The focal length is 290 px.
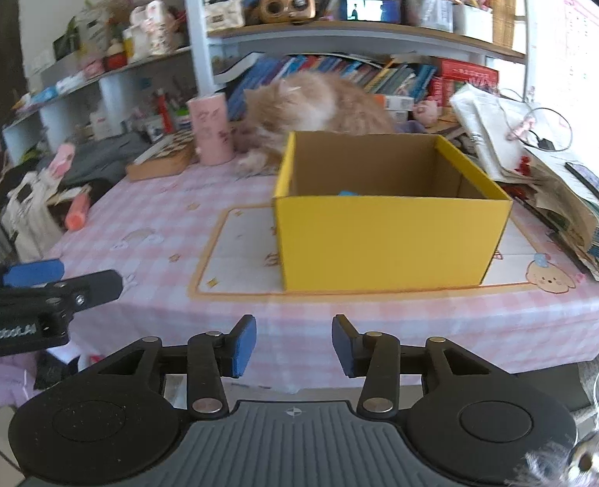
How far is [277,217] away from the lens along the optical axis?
10.03 inches

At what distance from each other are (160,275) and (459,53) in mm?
1108

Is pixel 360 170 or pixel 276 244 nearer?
pixel 276 244

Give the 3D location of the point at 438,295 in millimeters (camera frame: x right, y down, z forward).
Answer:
(156, 57, 295)

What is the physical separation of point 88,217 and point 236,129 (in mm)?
425

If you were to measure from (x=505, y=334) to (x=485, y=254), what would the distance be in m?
0.111

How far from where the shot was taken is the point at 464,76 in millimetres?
671

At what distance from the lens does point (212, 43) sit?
0.638m

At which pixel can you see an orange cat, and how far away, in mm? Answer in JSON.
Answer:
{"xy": [317, 105], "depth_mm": 510}

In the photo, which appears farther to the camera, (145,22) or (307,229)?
(145,22)

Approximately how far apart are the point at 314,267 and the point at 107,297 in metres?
0.196

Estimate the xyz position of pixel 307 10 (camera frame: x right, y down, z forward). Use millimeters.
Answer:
(24, -593, 562)

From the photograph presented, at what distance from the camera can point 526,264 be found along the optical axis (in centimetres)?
32.3

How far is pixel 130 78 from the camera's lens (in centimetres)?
84.5

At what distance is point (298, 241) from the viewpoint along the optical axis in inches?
10.60

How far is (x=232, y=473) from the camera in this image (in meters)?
0.035

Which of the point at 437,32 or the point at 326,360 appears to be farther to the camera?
the point at 437,32

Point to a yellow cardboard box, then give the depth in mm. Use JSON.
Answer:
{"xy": [387, 242], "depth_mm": 266}

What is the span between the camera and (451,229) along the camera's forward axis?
0.252m
